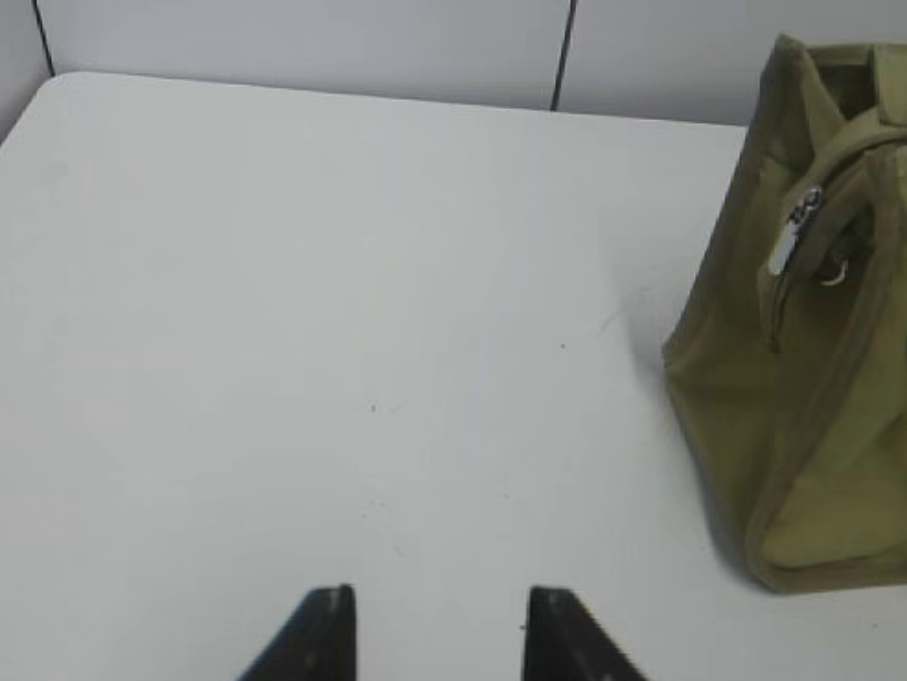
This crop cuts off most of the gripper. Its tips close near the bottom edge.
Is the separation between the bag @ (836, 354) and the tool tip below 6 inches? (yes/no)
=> No
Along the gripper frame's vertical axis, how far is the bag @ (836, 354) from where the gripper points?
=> 1.4 inches down
